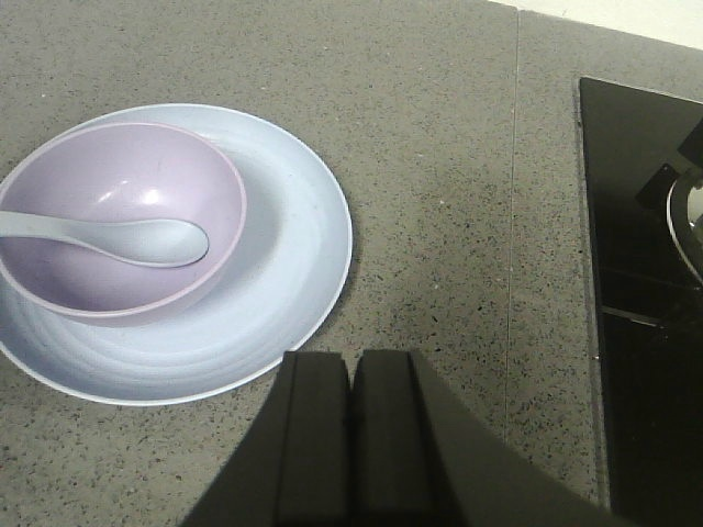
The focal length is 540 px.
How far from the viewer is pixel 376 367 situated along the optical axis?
0.327 feet

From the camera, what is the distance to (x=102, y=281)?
12.91 inches

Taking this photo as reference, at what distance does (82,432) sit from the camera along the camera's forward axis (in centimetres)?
29.0

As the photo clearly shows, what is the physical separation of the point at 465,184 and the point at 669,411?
8.02 inches

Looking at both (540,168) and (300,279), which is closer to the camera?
(300,279)

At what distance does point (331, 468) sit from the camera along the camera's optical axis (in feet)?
0.24

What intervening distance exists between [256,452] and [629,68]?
23.20 inches

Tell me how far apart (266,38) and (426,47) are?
0.15 metres

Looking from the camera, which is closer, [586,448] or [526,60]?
[586,448]

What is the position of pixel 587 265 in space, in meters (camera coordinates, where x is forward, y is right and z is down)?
(0.395, 0.170, 0.015)

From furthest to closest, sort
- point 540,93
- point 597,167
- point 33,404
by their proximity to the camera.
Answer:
point 540,93, point 597,167, point 33,404

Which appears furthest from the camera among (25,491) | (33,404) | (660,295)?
(660,295)

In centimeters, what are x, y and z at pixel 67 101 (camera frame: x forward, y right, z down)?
(42.7, -22.0, -11.2)

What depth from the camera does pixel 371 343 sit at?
13.38 inches

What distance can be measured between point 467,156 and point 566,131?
0.10 meters

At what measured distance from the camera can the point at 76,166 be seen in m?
0.33

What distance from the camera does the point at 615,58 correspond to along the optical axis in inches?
21.74

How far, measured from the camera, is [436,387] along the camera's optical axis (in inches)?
3.58

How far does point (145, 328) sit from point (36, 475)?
0.292ft

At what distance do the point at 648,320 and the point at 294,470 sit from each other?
14.30 inches

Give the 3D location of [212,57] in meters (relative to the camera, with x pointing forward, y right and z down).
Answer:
(0.478, -0.121, -0.164)

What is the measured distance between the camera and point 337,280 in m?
0.33

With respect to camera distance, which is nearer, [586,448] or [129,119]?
[586,448]
